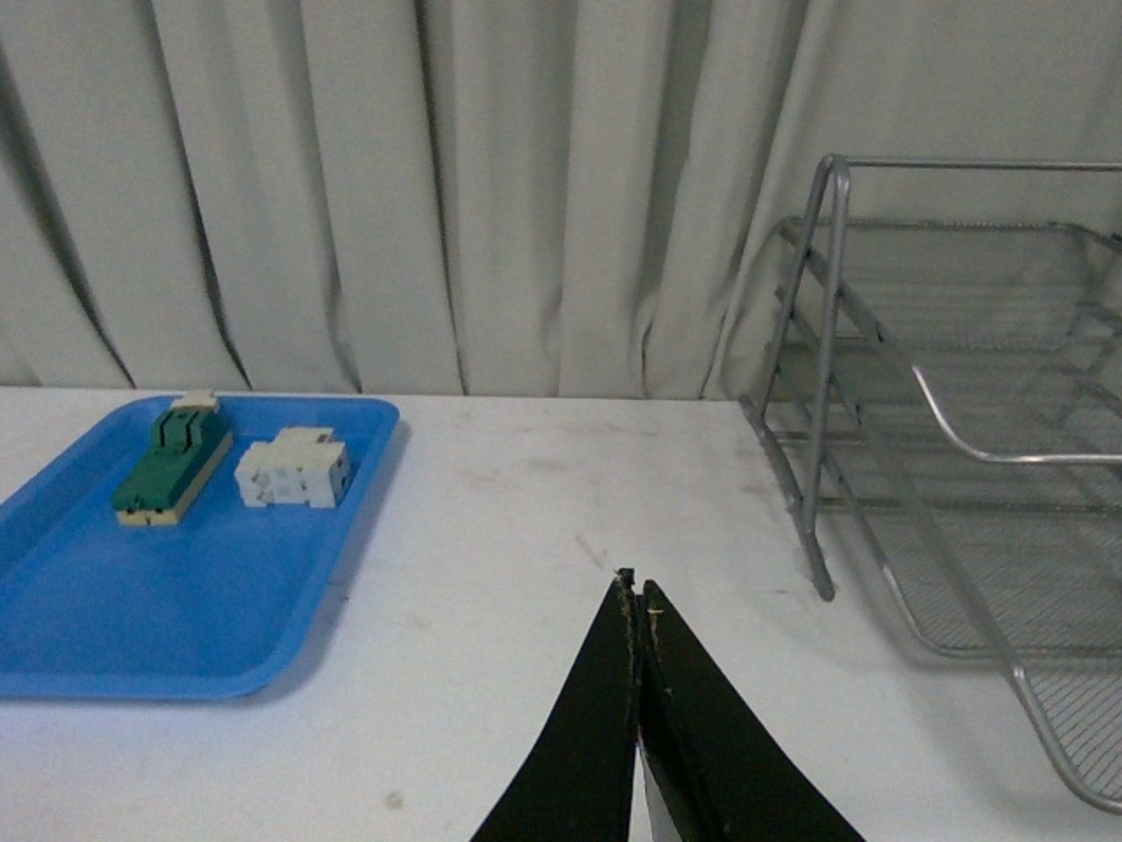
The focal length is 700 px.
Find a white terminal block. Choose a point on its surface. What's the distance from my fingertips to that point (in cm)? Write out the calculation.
Where the fingertips would meet: pixel (621, 578), depth ≈ 10.2 cm
White terminal block: pixel (302, 465), depth ≈ 53.6 cm
Ahead = object depth − fingertip depth = 53.6 − 10.2 = 43.4 cm
Right of the fingertips ≈ -20.7 cm
Down from the fingertips ≈ 0.5 cm
Total distance = √(ahead² + right² + down²) = √(43.4² + (-20.7)² + 0.5²) = 48.1 cm
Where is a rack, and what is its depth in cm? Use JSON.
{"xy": [937, 402], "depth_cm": 34.7}
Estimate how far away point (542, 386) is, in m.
0.703
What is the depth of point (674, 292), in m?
0.623
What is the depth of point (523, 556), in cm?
51.2
